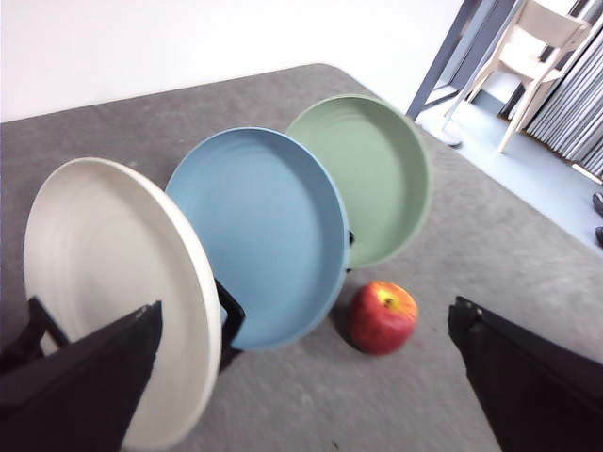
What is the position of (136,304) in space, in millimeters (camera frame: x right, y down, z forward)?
(-130, 59, 324)

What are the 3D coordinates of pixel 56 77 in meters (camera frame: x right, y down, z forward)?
(-0.324, -0.192, 0.552)

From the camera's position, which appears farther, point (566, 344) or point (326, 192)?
point (566, 344)

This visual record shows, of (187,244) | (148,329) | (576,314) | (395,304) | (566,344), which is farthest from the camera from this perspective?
(576,314)

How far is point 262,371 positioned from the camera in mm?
419

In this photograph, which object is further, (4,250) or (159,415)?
(4,250)

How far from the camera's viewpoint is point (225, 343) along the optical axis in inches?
15.28

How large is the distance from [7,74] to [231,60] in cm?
36.5

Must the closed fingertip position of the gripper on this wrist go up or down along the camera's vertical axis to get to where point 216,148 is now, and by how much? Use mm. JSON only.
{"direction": "up", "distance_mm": 102}

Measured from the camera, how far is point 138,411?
1.031 feet

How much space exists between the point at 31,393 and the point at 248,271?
328 mm

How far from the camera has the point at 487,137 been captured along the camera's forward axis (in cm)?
285.3

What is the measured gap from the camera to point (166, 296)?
0.306m

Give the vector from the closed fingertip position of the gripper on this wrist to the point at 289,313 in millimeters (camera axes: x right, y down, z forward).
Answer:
(-17, 52, 254)

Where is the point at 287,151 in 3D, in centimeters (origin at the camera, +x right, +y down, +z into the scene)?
(-1.8, -6.7, 37.8)

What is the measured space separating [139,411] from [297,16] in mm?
746

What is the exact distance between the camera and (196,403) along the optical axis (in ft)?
0.873

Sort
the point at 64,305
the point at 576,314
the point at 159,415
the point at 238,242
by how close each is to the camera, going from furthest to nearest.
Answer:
the point at 576,314 > the point at 238,242 > the point at 64,305 > the point at 159,415

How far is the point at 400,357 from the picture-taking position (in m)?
0.481

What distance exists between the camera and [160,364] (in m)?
0.311

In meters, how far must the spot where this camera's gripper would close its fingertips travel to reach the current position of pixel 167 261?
0.196

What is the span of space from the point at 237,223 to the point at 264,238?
1.27 inches

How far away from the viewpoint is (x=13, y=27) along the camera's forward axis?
1.557 ft

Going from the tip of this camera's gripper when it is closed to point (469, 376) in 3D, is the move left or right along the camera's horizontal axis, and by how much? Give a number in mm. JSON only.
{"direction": "right", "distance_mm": 46}

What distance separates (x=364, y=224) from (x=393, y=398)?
0.191 meters

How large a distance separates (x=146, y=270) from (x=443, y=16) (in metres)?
1.322

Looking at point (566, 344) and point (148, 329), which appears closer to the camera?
point (148, 329)
